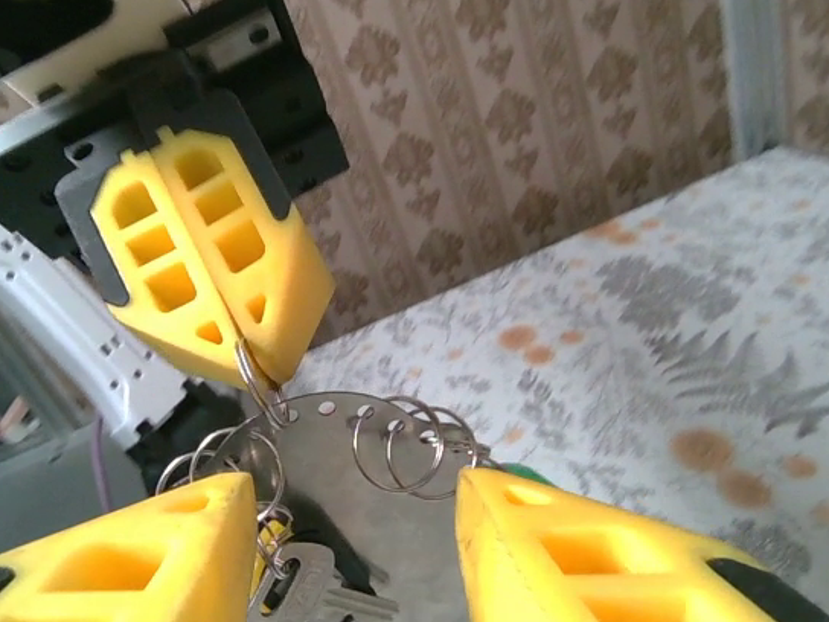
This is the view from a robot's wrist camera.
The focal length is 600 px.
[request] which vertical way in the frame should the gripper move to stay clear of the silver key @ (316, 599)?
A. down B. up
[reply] B.
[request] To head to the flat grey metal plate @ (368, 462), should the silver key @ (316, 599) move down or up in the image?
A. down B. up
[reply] B.
